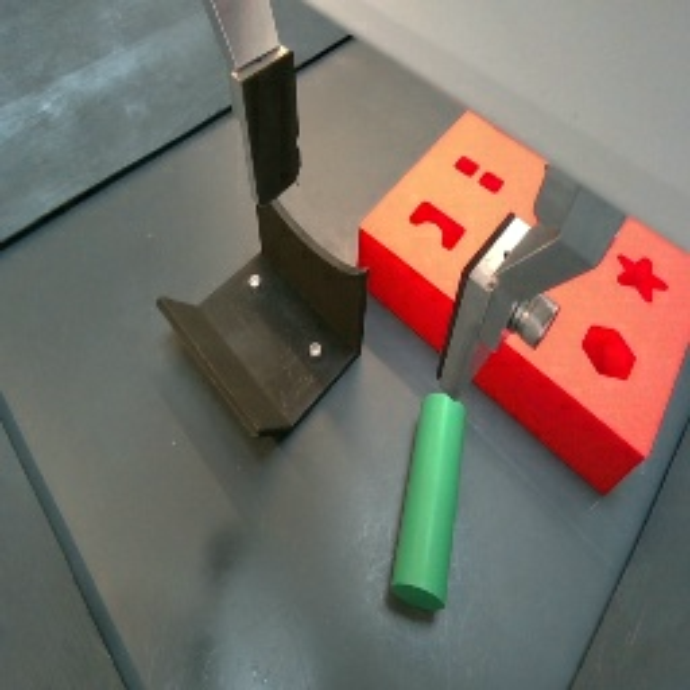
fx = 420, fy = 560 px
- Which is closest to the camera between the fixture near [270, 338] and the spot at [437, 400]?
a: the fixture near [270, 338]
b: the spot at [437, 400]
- b
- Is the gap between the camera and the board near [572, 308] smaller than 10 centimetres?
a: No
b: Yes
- a
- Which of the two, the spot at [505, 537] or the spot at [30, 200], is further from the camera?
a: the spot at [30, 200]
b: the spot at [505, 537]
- a
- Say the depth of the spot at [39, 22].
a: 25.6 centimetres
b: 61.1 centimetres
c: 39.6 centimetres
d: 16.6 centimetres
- c
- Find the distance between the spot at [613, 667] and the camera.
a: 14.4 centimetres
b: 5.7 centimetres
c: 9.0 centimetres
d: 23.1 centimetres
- d
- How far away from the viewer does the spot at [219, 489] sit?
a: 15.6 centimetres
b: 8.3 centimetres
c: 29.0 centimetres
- c
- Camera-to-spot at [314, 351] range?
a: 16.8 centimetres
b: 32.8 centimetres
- b
